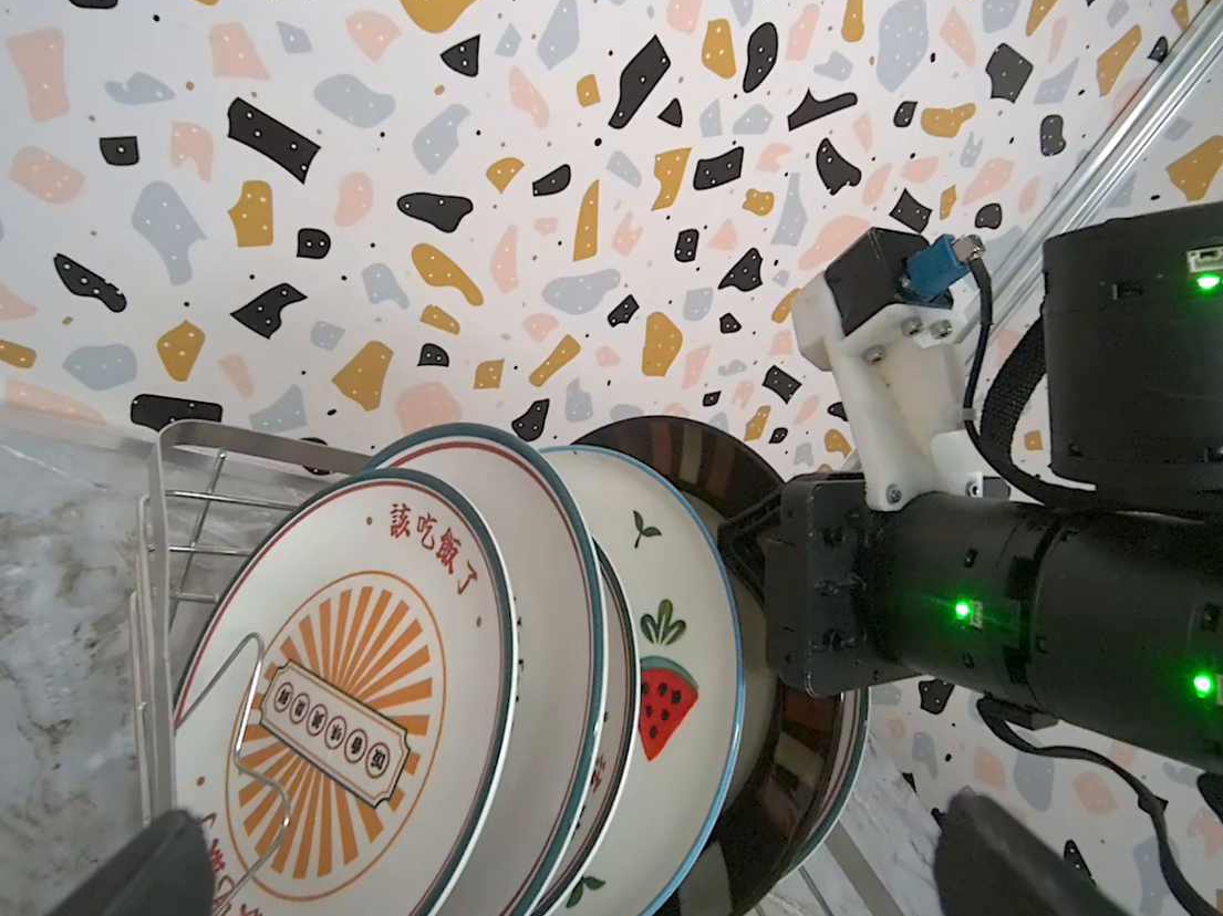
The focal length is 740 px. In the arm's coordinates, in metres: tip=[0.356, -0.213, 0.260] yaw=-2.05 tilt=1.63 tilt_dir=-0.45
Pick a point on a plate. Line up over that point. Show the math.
Plate: at (352, 662)
Where the gripper would land: below the image
Offset right in the image ≈ -0.015 m
Offset up in the image ≈ 0.177 m
Image right, in the arm's axes = (cos(yaw), sin(yaw)) = (cos(-2.05), sin(-2.05)) = (-0.461, -0.887)
Image up, in the arm's axes = (-sin(yaw), cos(yaw)) = (0.887, -0.461)
Move = offset right * image right + offset up * image up = -0.015 * (-0.461, -0.887) + 0.177 * (0.887, -0.461) = (0.164, -0.068) m
Target = tip + move = (0.356, -0.213) + (0.164, -0.068) = (0.520, -0.281) m
Distance to move = sqrt(0.164^2 + (-0.068)^2) = 0.178 m
Lined up before the move (within 0.02 m)? 0.178 >= 0.02, so no
